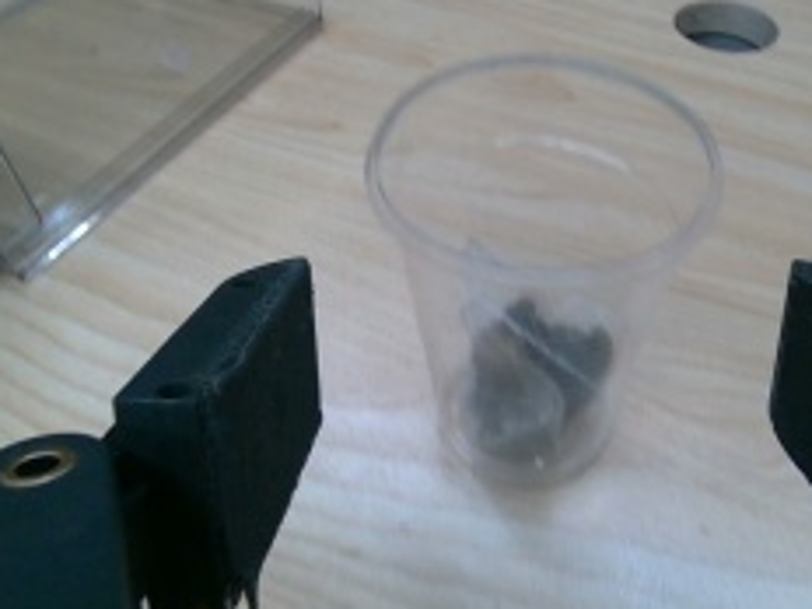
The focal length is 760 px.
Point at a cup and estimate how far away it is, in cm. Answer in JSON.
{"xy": [544, 169], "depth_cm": 18.5}
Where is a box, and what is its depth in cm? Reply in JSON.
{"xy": [15, 19], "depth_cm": 22.2}
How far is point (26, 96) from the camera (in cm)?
23.3
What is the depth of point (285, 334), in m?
0.091
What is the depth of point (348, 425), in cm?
21.8
